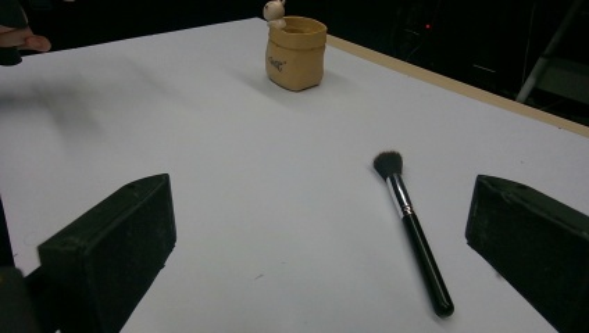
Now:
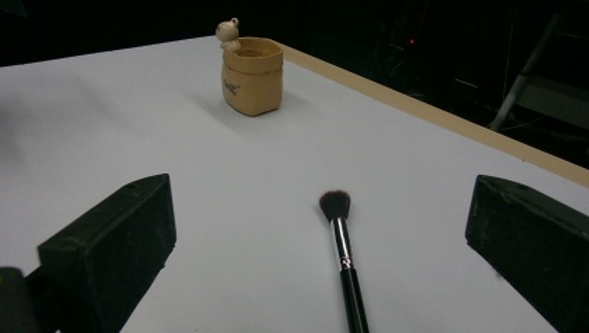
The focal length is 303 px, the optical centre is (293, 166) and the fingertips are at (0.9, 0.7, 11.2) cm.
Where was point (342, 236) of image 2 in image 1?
[399, 188]
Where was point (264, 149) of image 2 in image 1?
[313, 119]
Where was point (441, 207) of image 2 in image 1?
[484, 168]
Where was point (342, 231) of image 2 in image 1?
[399, 184]
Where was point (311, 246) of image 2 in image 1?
[371, 198]
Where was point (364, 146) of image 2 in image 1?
[406, 116]
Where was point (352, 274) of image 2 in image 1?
[414, 219]
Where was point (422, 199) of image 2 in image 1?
[466, 161]
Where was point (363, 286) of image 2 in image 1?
[423, 231]
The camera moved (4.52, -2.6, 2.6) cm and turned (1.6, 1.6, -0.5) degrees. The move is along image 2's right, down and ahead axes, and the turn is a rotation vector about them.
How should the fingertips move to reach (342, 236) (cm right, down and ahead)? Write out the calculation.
In image 1: (399, 188)
Lens distortion: small
Without the rotation = (399, 188) rotated by (-1.6, -1.6, 0.5) degrees = (390, 197)
Disparity in x = 390 - 342 = 48 px
Pixels from centre = 390 - 293 = 97 px
Depth = (focal length · move right - pixels from centre · move ahead) / disparity = (303 · 4.52 - 97 · 2.6) / 48 = (1369.56 - 252.2) / 48 = 1117.36 / 48 = 23.3 cm
Right of the camera = (x - centre x) · depth / focal length = (342 - 293) · 23.3 / 303 = 3.8 cm
Down from the camera = (y - centre y) · depth / focal length = (236 - 166) · 23.3 / 303 = 5.4 cm
Offset = (right, down, depth) - fingertips = (3.8, 5.4, 23.3) - (0.9, 0.7, 11.2) = (2.9, 4.7, 12.1) cm
Between the fingers? no
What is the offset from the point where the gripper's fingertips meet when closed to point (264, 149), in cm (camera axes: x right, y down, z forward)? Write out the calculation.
In image 1: (313, 119)
Lens distortion: small
Without the rotation = (313, 119) rotated by (-1.6, -1.6, 0.5) degrees = (305, 128)
Disparity in x = 305 - 264 = 41 px
Pixels from centre = 305 - 293 = 12 px
Depth = (focal length · move right - pixels from centre · move ahead) / disparity = (303 · 4.52 - 12 · 2.6) / 41 = (1369.56 - 31.2) / 41 = 1338.36 / 41 = 32.6 cm
Right of the camera = (x - centre x) · depth / focal length = (264 - 293) · 32.6 / 303 = -3.1 cm
Down from the camera = (y - centre y) · depth / focal length = (149 - 166) · 32.6 / 303 = -1.8 cm
Offset = (right, down, depth) - fingertips = (-3.1, -1.8, 32.6) - (0.9, 0.7, 11.2) = (-4.0, -2.5, 21.4) cm
Between the fingers? no
